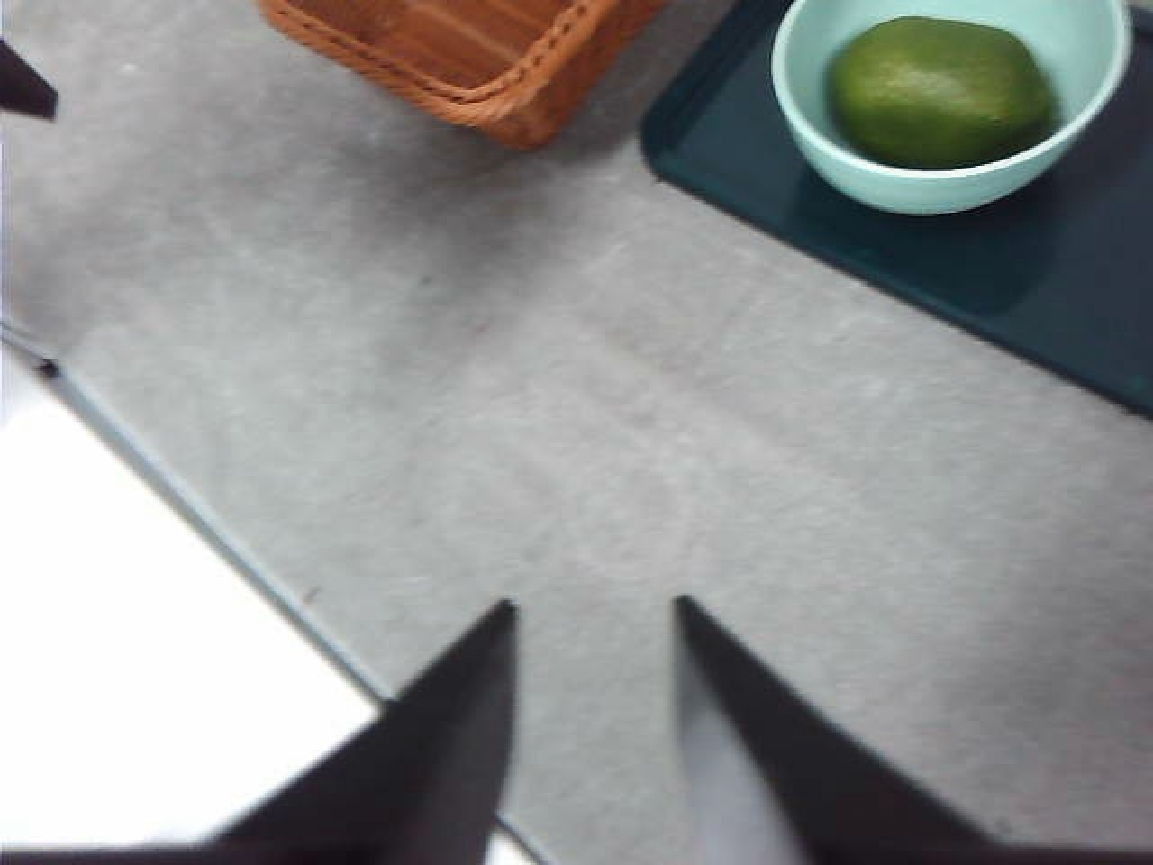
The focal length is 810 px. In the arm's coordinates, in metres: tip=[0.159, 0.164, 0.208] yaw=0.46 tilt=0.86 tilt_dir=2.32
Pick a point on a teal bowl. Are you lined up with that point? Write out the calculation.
Teal bowl: at (818, 137)
Where the gripper would land if it went straight down: (757, 738)
Offset right in the image ≈ 0.046 m
Offset up in the image ≈ 0.203 m
Image right, in the arm's axes = (cos(yaw), sin(yaw)) = (cos(0.46), sin(0.46)) = (0.896, 0.444)
Image up, in the arm's axes = (-sin(yaw), cos(yaw)) = (-0.444, 0.896)
Move = offset right * image right + offset up * image up = 0.046 * (0.896, 0.444) + 0.203 * (-0.444, 0.896) = (-0.049, 0.202) m
Goal = tip + move = (0.159, 0.164) + (-0.049, 0.202) = (0.110, 0.366) m
Distance to move = sqrt((-0.049)^2 + 0.202^2) = 0.208 m
Lined up (within 0.02 m)? 0.208 >= 0.02, so no
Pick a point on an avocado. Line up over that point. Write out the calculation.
Avocado: at (943, 91)
Where the gripper would land if it went straight down: (757, 738)
Offset right in the image ≈ 0.091 m
Offset up in the image ≈ 0.218 m
Image right, in the arm's axes = (cos(yaw), sin(yaw)) = (cos(0.46), sin(0.46)) = (0.896, 0.444)
Image up, in the arm's axes = (-sin(yaw), cos(yaw)) = (-0.444, 0.896)
Move = offset right * image right + offset up * image up = 0.091 * (0.896, 0.444) + 0.218 * (-0.444, 0.896) = (-0.015, 0.236) m
Goal = tip + move = (0.159, 0.164) + (-0.015, 0.236) = (0.144, 0.400) m
Distance to move = sqrt((-0.015)^2 + 0.236^2) = 0.236 m
Lined up already (within 0.02 m)? 0.236 >= 0.02, so no
